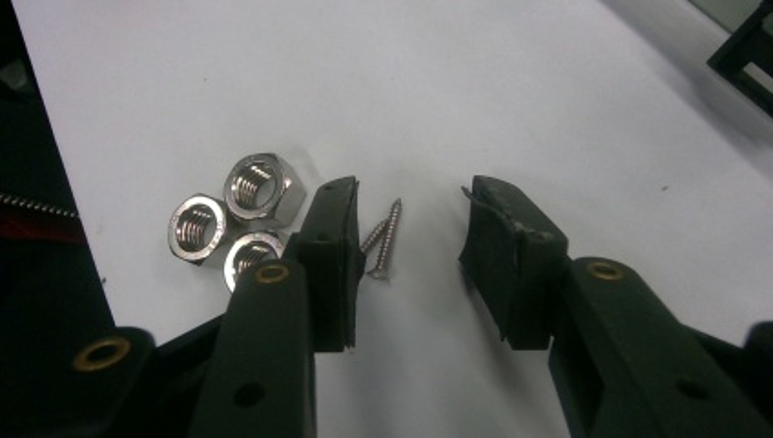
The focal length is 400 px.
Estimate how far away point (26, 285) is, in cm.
16.4
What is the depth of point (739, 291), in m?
0.090
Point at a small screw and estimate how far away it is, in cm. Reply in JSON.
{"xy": [380, 272], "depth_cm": 11.0}
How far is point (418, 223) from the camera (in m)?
0.113
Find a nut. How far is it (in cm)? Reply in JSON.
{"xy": [268, 205], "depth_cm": 11.2}
